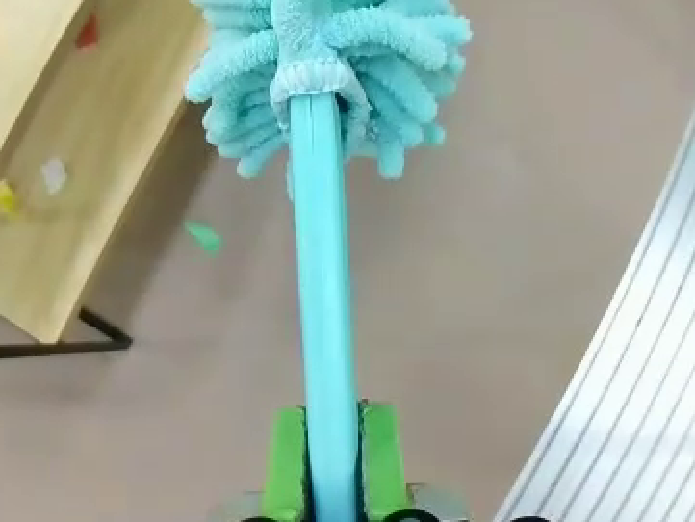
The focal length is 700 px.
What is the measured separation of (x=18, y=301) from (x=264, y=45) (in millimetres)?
472

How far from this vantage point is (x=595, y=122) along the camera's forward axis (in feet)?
2.146

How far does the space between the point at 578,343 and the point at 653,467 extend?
9.83 inches

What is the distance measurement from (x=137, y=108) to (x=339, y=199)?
44.3 cm

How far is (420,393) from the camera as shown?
0.647 metres

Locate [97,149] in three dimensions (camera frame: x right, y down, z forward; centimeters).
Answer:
(-19.7, -8.9, 52.5)

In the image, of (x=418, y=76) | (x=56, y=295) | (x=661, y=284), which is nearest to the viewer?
(x=418, y=76)

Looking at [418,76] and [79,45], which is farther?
[79,45]

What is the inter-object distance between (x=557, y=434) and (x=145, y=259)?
0.498m

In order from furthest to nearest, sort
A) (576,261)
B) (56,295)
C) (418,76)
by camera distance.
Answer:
(576,261)
(56,295)
(418,76)

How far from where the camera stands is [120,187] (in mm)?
521

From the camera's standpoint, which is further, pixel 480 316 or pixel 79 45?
pixel 480 316

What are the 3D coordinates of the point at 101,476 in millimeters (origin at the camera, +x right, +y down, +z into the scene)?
(-250, 224, 666)

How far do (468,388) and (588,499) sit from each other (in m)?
0.261

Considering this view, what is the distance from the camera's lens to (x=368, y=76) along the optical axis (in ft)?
0.432

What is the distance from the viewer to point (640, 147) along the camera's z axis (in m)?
0.649

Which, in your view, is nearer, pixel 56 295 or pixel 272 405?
pixel 56 295

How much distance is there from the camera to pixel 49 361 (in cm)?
68.1

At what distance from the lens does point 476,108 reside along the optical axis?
66.5 cm

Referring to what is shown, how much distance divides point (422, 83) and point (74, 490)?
66.9cm

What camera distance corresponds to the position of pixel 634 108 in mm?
652

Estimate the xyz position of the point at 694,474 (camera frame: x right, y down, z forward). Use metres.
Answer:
(0.421, 0.256, 0.748)

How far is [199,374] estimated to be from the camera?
66.6cm
